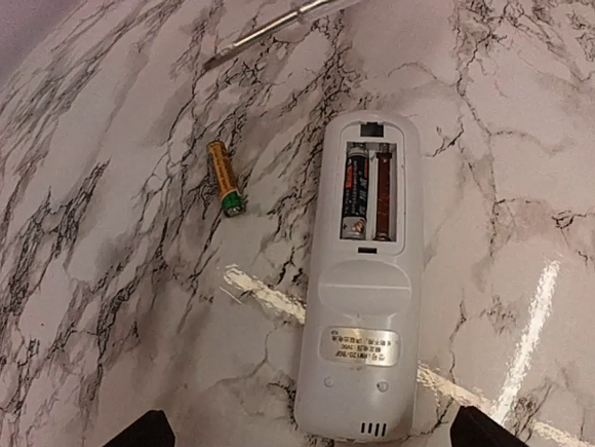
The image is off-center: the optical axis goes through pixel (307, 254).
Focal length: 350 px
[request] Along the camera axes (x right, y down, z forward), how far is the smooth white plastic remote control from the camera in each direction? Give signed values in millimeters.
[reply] [19, 29, 116]
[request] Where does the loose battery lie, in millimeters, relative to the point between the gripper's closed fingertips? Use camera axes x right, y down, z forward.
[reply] [-41, -90, 67]
